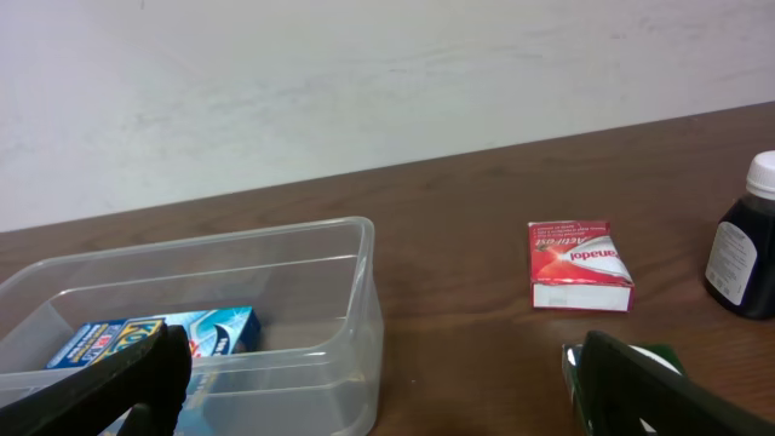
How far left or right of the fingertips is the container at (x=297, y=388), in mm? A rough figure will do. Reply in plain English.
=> I'd say 47 mm to the left.
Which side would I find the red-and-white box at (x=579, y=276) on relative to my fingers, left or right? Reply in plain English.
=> Confirmed: right.
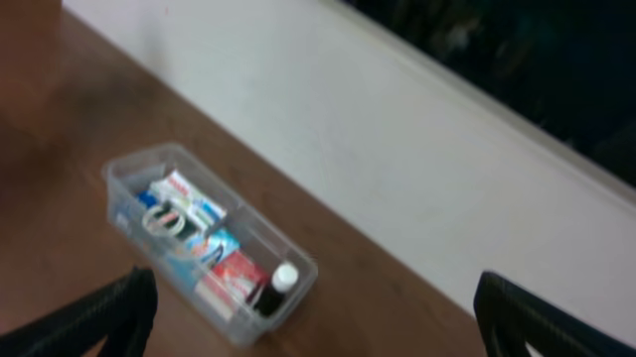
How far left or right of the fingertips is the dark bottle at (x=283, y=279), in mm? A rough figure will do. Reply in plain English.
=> I'd say 42 mm to the left.
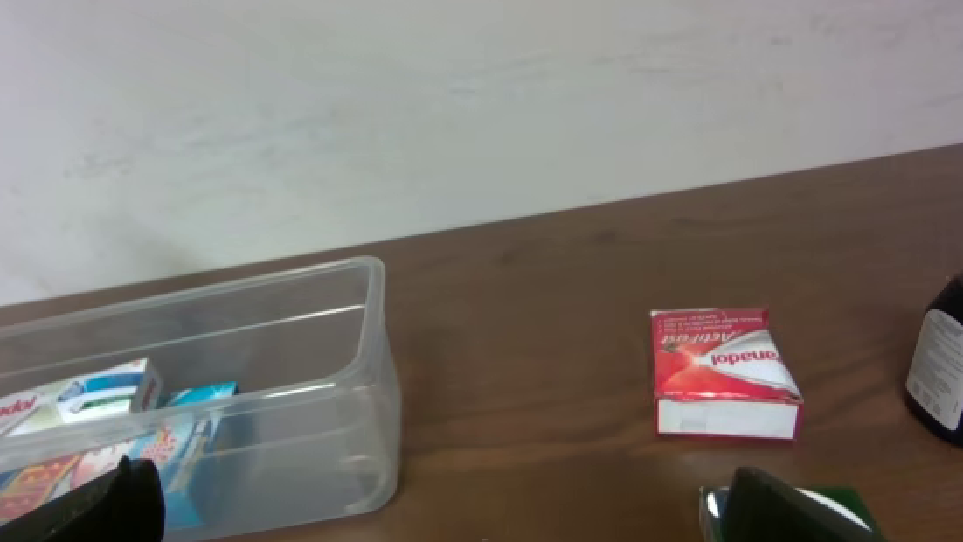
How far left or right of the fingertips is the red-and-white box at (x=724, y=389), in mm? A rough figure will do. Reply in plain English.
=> I'd say 146 mm to the right.
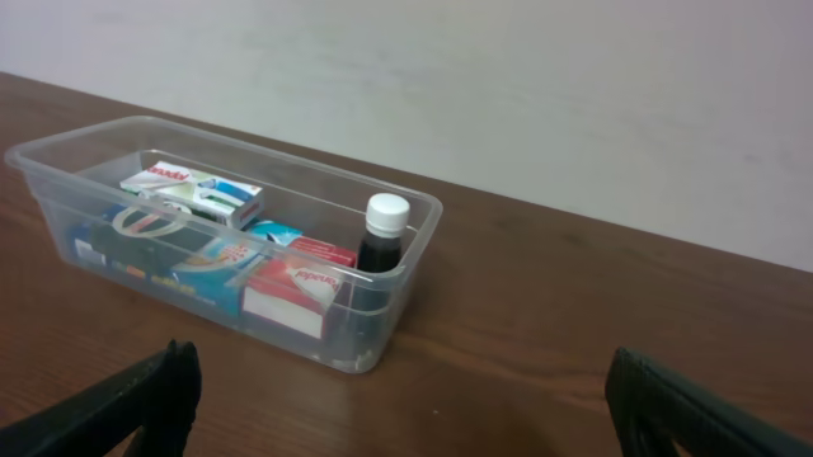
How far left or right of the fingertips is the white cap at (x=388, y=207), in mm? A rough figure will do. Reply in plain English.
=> I'd say 11 mm to the left.
